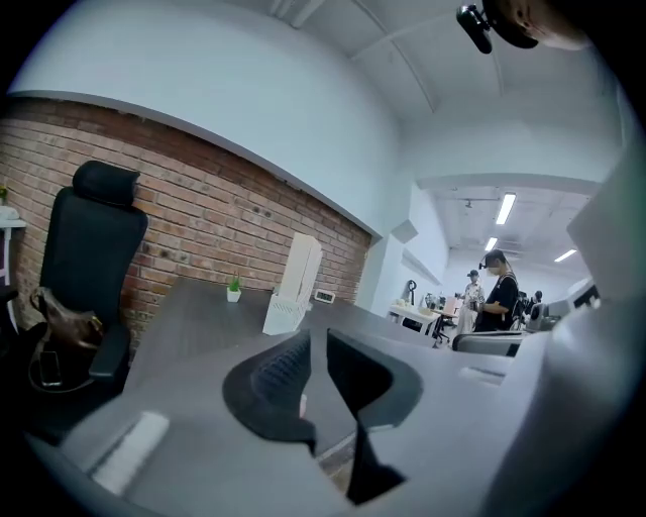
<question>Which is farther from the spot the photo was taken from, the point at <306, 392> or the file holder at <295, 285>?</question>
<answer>the file holder at <295, 285></answer>
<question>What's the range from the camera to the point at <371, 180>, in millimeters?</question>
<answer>1203 mm</answer>
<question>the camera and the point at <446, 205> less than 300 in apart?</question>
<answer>yes</answer>
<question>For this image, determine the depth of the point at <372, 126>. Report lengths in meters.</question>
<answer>1.142 m</answer>
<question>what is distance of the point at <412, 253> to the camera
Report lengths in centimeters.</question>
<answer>196.4 cm</answer>
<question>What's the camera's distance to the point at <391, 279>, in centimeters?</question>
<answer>149.8 cm</answer>
